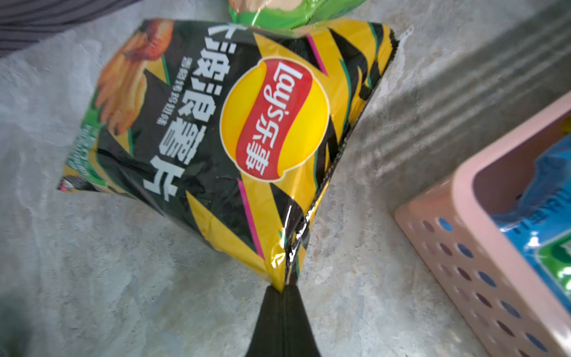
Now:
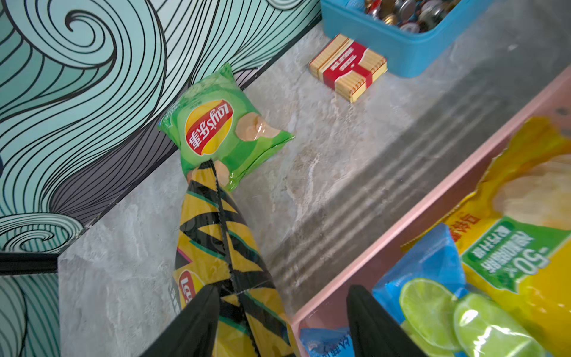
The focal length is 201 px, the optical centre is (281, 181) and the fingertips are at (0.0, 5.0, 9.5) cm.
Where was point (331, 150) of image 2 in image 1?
[430, 25]
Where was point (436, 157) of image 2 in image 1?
[563, 52]
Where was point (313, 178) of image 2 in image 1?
[405, 51]
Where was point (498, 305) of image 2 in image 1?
out of view
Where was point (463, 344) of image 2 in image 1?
out of view
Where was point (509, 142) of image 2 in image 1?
out of view
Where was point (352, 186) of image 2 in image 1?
[458, 68]
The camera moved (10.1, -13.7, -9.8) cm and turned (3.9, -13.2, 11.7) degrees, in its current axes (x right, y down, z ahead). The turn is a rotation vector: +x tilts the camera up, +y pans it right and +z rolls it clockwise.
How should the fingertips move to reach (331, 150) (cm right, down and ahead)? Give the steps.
In image 1: (430, 25)
Lens distortion: small
Without the rotation = (430, 25) rotated by (-3.9, 13.2, -11.7) degrees = (462, -18)
Disparity in y = -18 - 150 = -168 px
Pixels from centre = -18 - 181 = -199 px
Depth = (focal length * move down - pixels from centre * move ahead) / disparity = (201 * (-13.7) - (-199) * (-9.8)) / (-168) = (-2753.7 - 1950.2) / (-168) = -4703.9 / (-168) = 28.0 cm
Right of the camera ~ 6.9 cm
Down from the camera ~ -4.0 cm
From the fingertips = (right, down, depth) - fingertips = (6.9, -4.0, 28.0) - (0.0, 5.0, 9.5) = (6.9, -9.0, 18.5) cm
Is that point where the fingertips would close? no
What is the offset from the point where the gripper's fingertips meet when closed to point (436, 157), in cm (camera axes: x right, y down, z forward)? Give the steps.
In image 1: (563, 52)
Lens distortion: small
Without the rotation = (563, 52) rotated by (-3.9, 13.2, -11.7) degrees = (684, -63)
Disparity in x = 684 - 436 = 248 px
Pixels from centre = 684 - 281 = 403 px
Depth = (focal length * move right - pixels from centre * move ahead) / disparity = (201 * 10.1 - 403 * (-9.8)) / 248 = (2030.1 - (-3949.4)) / 248 = 5979.5 / 248 = 24.1 cm
Right of the camera ~ 18.7 cm
Down from the camera ~ -2.7 cm
From the fingertips = (right, down, depth) - fingertips = (18.7, -2.7, 24.1) - (0.0, 5.0, 9.5) = (18.7, -7.7, 14.6) cm
Is that point where the fingertips would close? no
